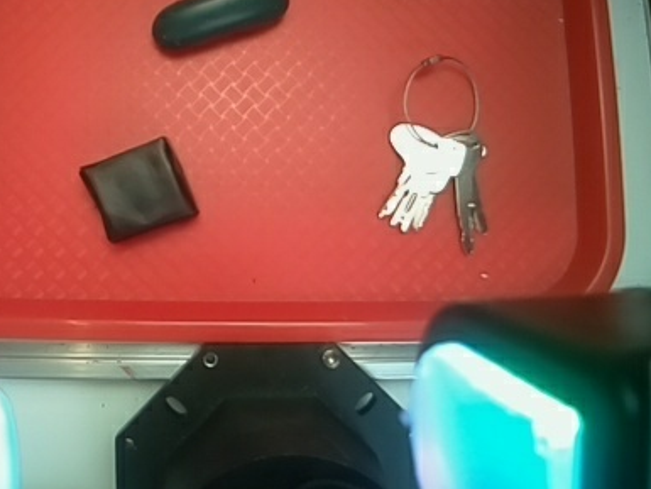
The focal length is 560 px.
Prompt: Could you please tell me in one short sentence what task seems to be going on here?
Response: A robot or hand-held gripper seems to be positioned to pick up or sort small items.

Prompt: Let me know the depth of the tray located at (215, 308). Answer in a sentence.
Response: In camera coordinates, the tray located at (215, 308) has a depth of 287 mm.

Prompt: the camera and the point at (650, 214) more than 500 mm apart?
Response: no

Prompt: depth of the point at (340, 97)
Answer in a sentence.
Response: The camera is separated from the point at (340, 97) by 304 mm.

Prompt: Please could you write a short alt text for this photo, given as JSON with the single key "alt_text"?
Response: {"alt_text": "Overhead view of a red tray holding a bunch of keys, a small dark square pouch-like item and a dark rounded object, with black gripper hardware in the foreground."}

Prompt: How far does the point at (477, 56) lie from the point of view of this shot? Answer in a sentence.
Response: The depth of the point at (477, 56) is 317 mm.

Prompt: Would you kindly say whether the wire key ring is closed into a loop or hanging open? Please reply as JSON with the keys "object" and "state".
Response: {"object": "wire key ring", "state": "closed into a loop"}

